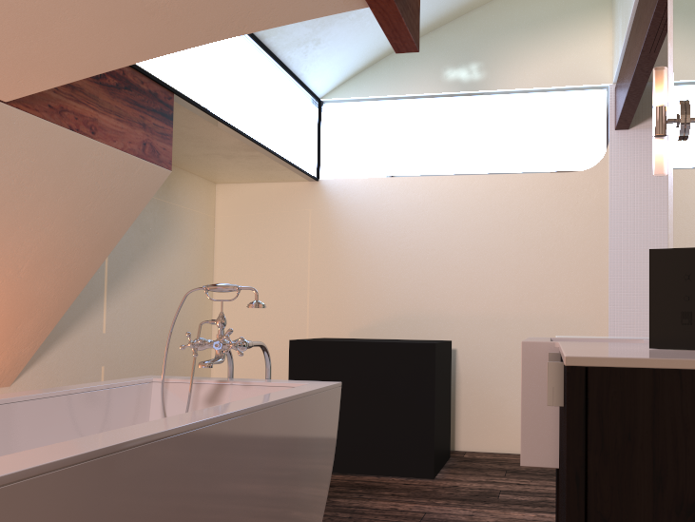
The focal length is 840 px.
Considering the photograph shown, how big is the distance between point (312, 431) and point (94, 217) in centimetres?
140

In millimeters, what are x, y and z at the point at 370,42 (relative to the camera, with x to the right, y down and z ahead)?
(155, -1495, 5821)

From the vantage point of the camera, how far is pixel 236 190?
6337 millimetres

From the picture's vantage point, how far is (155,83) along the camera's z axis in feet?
12.1

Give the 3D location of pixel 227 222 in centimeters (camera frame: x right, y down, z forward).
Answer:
(-90, -29, 633)

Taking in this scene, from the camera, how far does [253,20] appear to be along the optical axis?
2937 millimetres

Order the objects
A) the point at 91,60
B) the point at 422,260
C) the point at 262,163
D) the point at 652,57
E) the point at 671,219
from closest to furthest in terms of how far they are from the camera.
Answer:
the point at 91,60 → the point at 671,219 → the point at 652,57 → the point at 262,163 → the point at 422,260

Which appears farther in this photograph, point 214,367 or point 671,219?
point 214,367

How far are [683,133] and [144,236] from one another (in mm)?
3536

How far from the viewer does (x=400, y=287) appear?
19.6 feet

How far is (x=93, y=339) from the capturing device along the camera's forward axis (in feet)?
15.2

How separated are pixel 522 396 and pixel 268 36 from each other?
3.69 metres

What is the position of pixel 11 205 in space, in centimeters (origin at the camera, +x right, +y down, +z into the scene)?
(-121, -20, 301)

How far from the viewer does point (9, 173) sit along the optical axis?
9.47 ft

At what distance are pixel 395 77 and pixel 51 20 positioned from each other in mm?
3990

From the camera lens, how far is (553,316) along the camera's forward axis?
572cm

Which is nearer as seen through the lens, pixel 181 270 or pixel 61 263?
pixel 61 263

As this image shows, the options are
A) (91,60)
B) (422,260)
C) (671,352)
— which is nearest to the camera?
(671,352)

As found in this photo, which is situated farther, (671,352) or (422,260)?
(422,260)

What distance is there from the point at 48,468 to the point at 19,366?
2754mm

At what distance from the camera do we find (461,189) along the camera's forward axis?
5.94m

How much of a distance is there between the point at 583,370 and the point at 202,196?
534 centimetres

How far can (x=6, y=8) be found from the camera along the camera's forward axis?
2.26 metres
